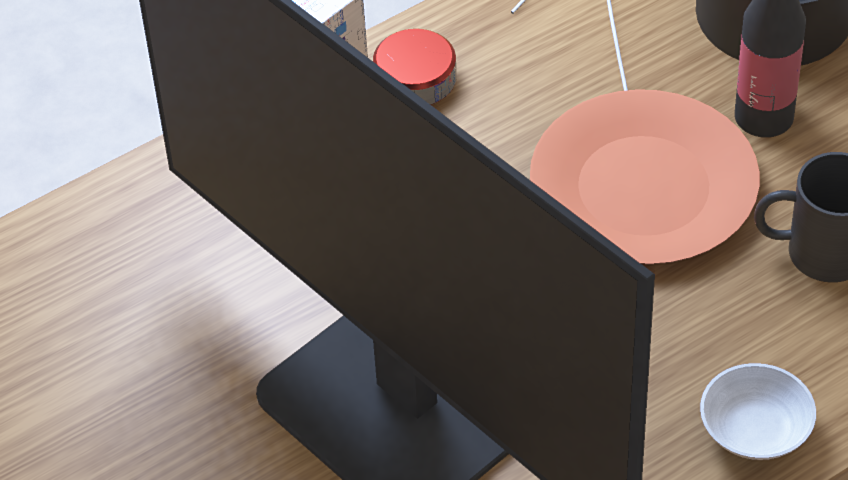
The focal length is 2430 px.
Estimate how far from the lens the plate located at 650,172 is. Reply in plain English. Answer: The scene depth at the plate located at 650,172 is 7.9 feet.
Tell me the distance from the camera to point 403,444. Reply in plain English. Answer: From where the picture was taken, point 403,444 is about 7.2 feet away.
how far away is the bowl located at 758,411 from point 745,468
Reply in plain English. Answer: In the real scene, point 745,468 and the bowl located at 758,411 are separated by 0.2 feet, point to point.
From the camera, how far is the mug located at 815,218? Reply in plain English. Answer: As far as I can tell, the mug located at 815,218 is 7.4 feet from the camera.
